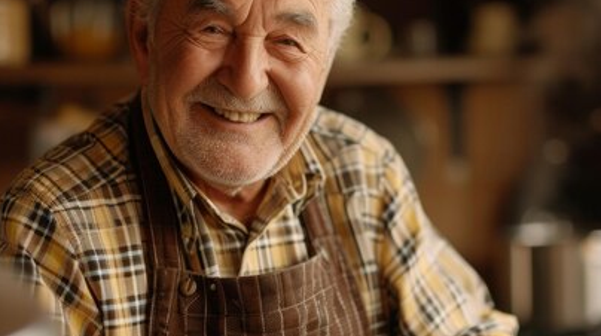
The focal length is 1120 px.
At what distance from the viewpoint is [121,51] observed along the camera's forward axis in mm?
3501

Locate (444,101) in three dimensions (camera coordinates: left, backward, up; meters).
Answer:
(-0.50, -3.88, 0.23)

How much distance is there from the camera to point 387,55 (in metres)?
3.67

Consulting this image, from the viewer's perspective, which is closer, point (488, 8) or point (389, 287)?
point (389, 287)

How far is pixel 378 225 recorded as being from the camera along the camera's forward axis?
5.36ft

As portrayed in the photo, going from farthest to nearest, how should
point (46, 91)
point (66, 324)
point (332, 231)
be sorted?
point (46, 91) > point (332, 231) > point (66, 324)

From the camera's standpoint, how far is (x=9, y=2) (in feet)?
11.0

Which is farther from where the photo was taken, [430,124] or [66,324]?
[430,124]

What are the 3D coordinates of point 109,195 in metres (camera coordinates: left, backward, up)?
(0.24, -1.45, -0.03)

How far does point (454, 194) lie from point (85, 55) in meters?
1.35

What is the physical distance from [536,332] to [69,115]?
154 cm

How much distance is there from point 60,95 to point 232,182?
2.29 meters

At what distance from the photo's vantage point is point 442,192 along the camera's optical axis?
3893mm

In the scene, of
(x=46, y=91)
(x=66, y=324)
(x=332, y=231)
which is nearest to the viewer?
(x=66, y=324)

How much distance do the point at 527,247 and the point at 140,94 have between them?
2083 mm

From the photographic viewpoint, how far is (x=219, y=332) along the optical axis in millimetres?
1411

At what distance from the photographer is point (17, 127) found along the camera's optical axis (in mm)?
3599

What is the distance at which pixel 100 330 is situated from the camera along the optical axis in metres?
1.36

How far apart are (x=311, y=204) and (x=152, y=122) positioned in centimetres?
26

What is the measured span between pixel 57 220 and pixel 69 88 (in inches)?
92.2

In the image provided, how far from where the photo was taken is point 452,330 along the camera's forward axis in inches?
62.9

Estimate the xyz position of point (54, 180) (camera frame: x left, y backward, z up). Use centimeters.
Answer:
(30, -141, -2)

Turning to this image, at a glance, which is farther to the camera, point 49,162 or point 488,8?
point 488,8
